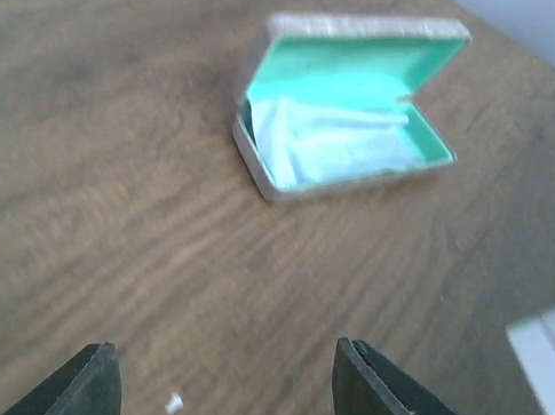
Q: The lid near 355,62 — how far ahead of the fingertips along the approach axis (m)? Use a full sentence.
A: The forward offset of the lid near 355,62 from the gripper's fingertips along the gripper's pointing direction is 0.243 m.
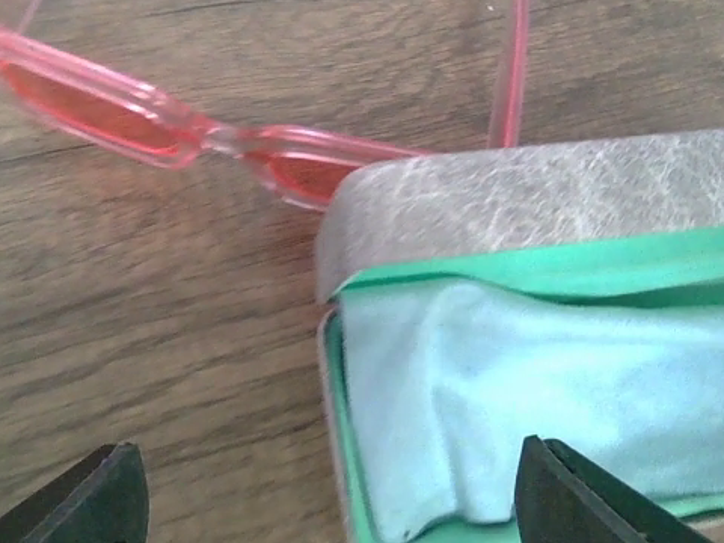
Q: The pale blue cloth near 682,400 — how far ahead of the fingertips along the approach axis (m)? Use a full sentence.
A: The forward offset of the pale blue cloth near 682,400 from the gripper's fingertips along the gripper's pointing direction is 0.062 m.
